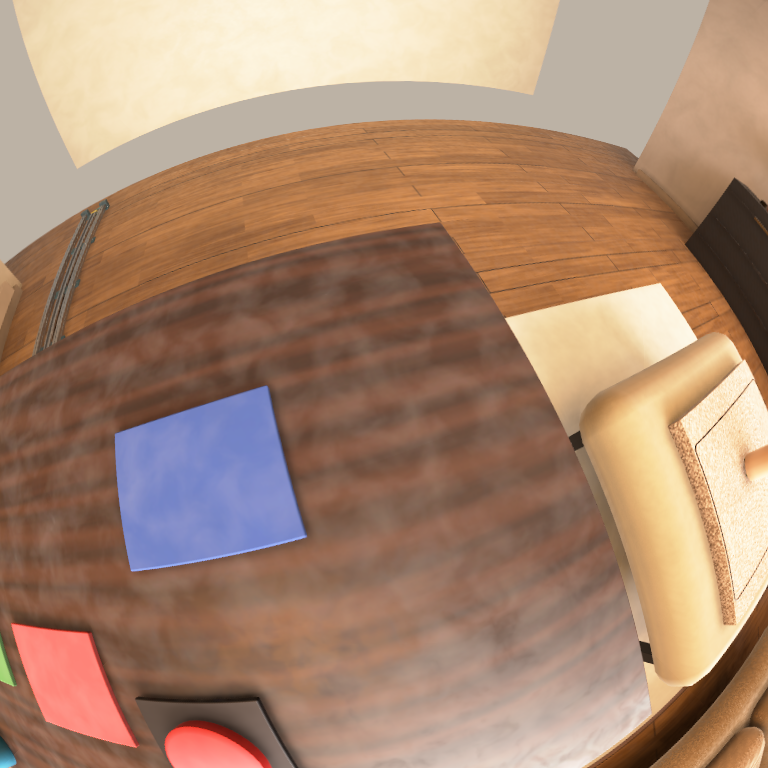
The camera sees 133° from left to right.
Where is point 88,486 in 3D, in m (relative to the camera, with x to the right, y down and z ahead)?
(-0.311, 0.108, 0.239)

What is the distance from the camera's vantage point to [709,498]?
19.99 inches

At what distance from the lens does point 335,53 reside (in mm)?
2474

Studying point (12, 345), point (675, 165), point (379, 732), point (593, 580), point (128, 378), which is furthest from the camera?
point (675, 165)

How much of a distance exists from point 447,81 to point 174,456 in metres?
5.190

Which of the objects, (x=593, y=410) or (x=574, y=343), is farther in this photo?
(x=574, y=343)

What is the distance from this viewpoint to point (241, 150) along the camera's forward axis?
1.960 m

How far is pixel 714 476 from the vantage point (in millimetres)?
528

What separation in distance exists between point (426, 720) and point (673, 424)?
2.793 ft

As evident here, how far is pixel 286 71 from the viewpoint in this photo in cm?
251.7

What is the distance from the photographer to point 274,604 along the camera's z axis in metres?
0.218

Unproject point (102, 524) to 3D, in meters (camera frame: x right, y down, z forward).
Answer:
(-0.281, 0.140, 0.225)

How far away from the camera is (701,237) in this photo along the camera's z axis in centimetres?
168.6

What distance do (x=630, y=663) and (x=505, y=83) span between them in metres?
5.826

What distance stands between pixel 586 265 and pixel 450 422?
1.797m

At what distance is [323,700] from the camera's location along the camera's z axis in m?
0.181

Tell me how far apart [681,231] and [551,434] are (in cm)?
350.4

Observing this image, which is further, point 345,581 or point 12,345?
point 12,345

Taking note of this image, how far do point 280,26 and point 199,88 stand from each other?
1155 millimetres

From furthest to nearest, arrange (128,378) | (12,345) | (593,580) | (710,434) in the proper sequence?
(12,345), (710,434), (128,378), (593,580)

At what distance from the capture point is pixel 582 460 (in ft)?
3.476

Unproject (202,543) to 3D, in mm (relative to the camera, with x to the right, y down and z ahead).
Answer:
(-152, 133, 227)

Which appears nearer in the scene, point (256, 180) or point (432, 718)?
point (432, 718)
